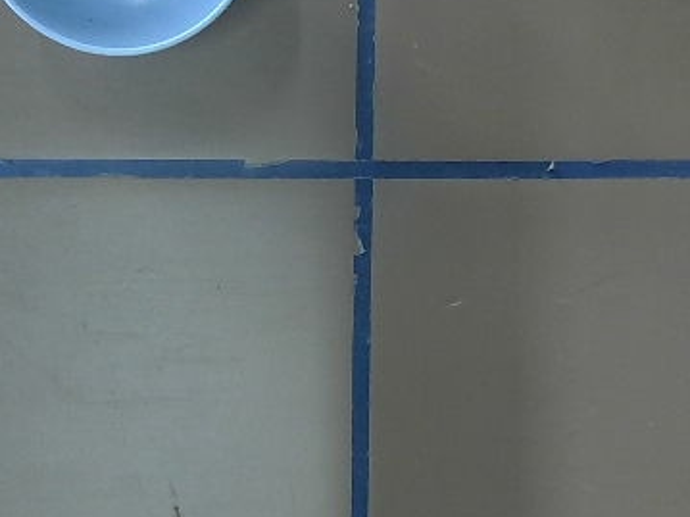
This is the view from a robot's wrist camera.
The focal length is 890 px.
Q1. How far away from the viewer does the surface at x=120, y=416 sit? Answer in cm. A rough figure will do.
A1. approx. 49 centimetres

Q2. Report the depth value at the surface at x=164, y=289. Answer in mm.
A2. approx. 486 millimetres

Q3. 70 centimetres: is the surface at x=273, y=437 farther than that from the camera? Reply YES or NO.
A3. NO

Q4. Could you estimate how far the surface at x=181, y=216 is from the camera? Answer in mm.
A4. approx. 481 millimetres

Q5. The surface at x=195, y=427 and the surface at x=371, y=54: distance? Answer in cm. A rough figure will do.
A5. approx. 23 centimetres

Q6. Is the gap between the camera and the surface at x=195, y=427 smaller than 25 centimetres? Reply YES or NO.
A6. NO

